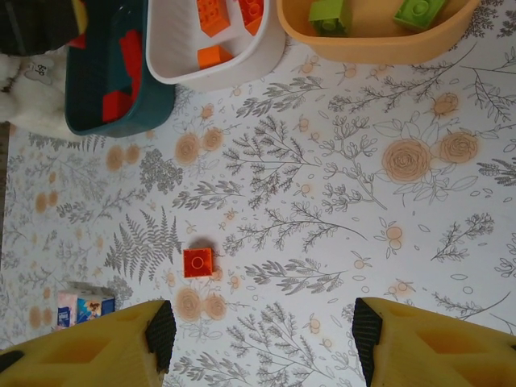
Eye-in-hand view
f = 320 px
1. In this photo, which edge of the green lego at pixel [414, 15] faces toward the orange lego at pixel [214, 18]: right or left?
left
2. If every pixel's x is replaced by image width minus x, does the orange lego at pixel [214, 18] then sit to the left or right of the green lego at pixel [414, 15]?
right
